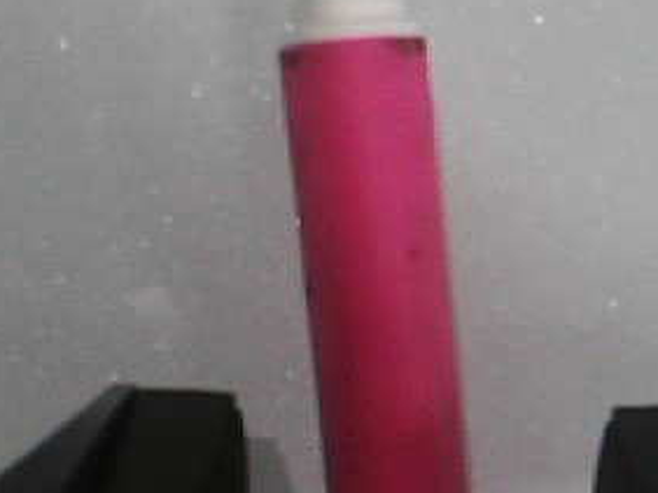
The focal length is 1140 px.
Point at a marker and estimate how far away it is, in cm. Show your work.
Position in the image: (365, 146)
Edges: (320, 416), (461, 401)
Span in pixels = √((461 − 320)² + (416 − 401)²) = 142 px
Real span ≈ 1.5 cm
Distance from the camera = focal length × real span / span in pixels = 1140 × 1.5 / 142 = 12.0 cm
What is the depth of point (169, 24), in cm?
13.2
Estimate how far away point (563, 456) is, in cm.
13.7
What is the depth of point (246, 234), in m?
0.13
